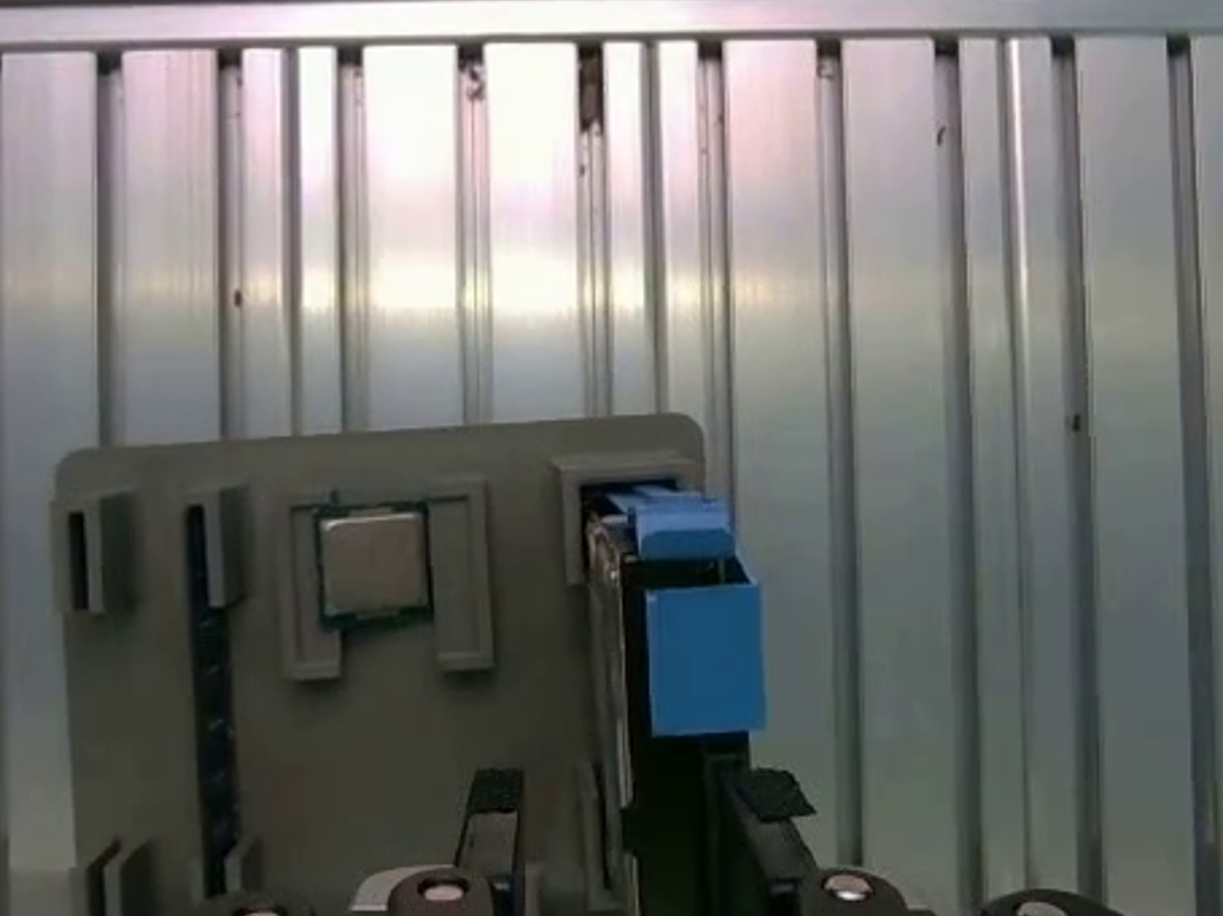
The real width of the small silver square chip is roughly 33 mm.
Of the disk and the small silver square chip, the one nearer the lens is the disk.
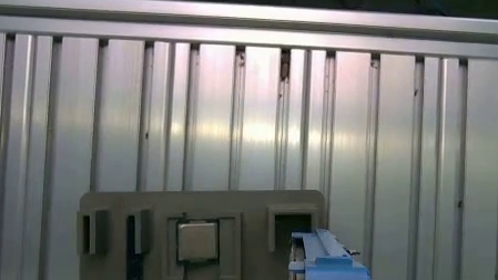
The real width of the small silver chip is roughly 32 mm.
